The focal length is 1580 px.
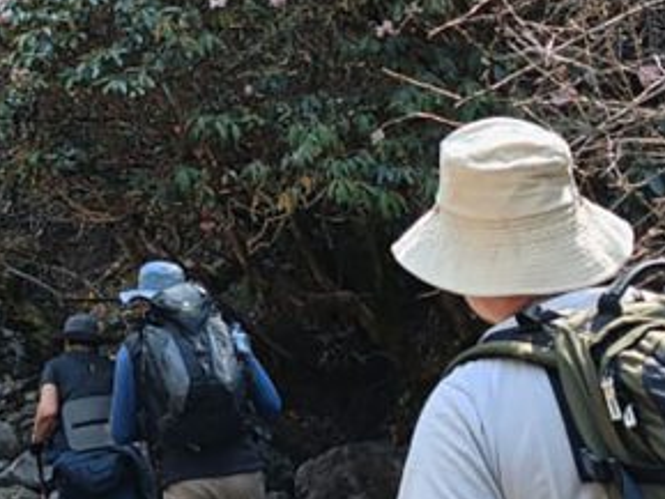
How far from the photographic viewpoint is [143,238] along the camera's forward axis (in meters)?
12.0

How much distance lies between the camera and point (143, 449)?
9009 millimetres

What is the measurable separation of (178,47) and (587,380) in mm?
7390

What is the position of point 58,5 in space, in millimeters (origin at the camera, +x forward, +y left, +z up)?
(9731, 1677, 1509)

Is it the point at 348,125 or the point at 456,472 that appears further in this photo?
the point at 348,125

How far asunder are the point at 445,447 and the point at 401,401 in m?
9.68

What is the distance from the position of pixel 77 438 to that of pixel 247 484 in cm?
199

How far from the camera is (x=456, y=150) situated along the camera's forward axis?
275 cm

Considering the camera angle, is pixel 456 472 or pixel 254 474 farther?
pixel 254 474

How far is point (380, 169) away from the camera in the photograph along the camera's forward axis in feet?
30.1

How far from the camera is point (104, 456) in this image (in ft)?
28.3

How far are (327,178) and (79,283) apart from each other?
5.69m

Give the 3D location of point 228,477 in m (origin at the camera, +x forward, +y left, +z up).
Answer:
(6.92, 0.45, -1.00)

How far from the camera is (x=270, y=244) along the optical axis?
11.5 m

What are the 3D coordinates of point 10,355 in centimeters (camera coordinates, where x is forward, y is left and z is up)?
(1683, 346, -113)

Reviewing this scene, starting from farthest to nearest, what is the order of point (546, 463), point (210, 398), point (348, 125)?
point (348, 125) → point (210, 398) → point (546, 463)

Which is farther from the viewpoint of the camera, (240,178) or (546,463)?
(240,178)

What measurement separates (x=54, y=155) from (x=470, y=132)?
8.11 m

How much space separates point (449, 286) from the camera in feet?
8.72

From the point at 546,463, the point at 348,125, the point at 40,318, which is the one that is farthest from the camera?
the point at 40,318

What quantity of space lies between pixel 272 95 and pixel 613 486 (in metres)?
7.63

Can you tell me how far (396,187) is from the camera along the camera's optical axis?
9350mm

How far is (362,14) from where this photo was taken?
9.67 meters
